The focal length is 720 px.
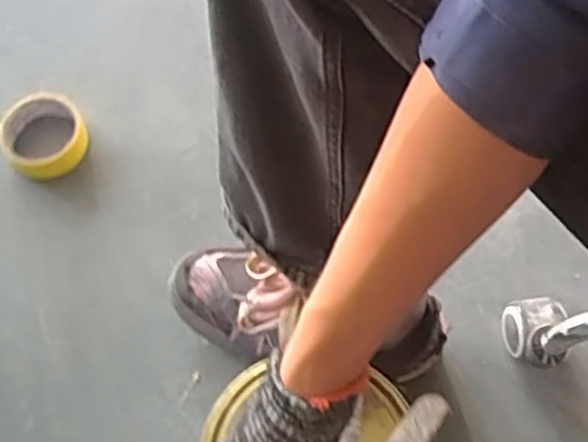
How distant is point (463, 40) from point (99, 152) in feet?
1.817

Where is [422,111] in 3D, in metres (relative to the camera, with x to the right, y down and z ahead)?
(0.060, -0.051, 0.336)

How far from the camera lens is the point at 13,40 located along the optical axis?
0.864 meters

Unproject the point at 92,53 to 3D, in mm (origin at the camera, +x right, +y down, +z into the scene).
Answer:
(-240, -199, 857)

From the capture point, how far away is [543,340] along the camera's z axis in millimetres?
629

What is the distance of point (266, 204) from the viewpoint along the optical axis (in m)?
0.528

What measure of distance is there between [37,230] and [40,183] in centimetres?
5.5

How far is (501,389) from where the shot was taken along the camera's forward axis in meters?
0.671

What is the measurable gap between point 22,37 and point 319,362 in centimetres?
65.7

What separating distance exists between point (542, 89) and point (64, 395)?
539 mm

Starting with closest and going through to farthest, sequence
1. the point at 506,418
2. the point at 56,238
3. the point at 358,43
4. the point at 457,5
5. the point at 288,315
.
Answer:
the point at 457,5, the point at 358,43, the point at 288,315, the point at 506,418, the point at 56,238

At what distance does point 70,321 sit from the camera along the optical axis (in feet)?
2.326

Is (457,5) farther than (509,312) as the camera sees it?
No

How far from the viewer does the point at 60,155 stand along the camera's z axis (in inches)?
30.48

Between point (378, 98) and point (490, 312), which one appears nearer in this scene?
point (378, 98)

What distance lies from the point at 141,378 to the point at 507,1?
0.507 m

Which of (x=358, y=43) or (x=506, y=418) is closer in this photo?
(x=358, y=43)

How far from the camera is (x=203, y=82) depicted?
835 millimetres

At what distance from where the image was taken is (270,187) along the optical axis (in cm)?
52.3

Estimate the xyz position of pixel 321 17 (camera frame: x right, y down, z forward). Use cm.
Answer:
(1.6, -11.5, 40.6)

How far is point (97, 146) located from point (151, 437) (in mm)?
323

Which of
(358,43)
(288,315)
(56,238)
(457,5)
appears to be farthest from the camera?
(56,238)

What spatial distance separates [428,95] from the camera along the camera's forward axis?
13.26 inches
